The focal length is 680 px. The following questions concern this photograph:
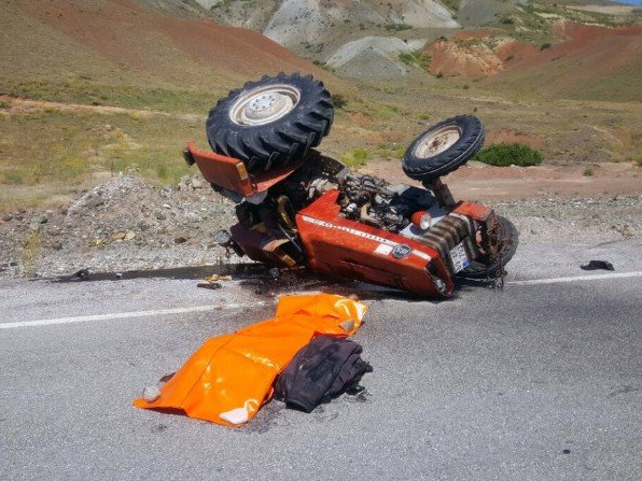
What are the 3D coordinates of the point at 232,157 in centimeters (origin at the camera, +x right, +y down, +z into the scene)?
(-80, -75, 616)

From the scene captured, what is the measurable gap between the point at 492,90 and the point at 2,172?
179ft

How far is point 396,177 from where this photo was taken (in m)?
19.5

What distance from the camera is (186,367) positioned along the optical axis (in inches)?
168

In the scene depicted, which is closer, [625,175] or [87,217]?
[87,217]

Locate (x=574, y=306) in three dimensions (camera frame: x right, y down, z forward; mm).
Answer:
(2134, 553, 5727)

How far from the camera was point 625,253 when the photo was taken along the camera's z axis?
24.7 ft

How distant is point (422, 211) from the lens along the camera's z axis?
609 centimetres

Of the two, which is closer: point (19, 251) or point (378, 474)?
point (378, 474)

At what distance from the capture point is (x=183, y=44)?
55689 mm

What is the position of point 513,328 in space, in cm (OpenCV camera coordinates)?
(147, 68, 523)

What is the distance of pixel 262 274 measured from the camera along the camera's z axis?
7.12 metres

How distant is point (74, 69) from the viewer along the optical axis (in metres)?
44.4

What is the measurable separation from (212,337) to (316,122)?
86.0 inches

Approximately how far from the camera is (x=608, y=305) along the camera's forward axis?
18.9ft

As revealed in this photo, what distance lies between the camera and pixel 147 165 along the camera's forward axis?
63.6 feet

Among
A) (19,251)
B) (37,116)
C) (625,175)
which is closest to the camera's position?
(19,251)

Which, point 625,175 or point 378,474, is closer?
point 378,474

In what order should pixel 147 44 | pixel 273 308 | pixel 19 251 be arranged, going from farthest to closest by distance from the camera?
pixel 147 44 > pixel 19 251 > pixel 273 308

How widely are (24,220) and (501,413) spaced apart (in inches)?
383

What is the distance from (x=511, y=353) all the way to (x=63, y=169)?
1667 cm

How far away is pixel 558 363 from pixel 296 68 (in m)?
56.0

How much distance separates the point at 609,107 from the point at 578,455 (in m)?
50.6
